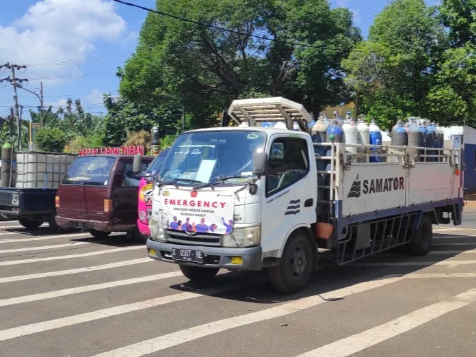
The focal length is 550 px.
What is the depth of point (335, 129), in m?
8.109
